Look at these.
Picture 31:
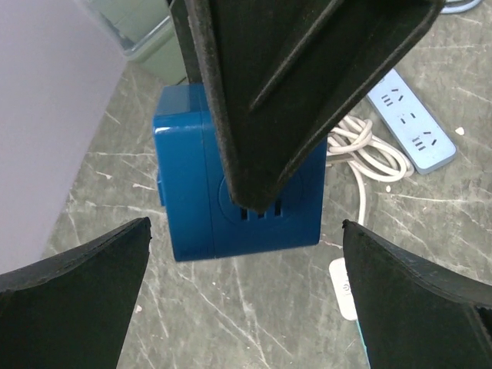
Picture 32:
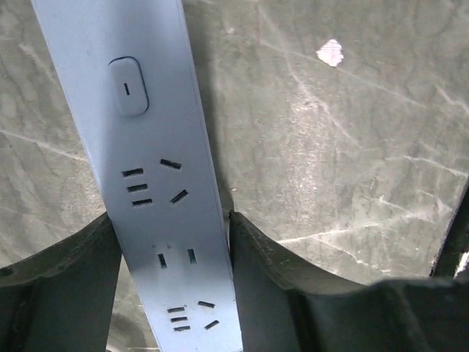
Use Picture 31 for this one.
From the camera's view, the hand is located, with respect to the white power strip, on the left.
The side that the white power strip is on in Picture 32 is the left.
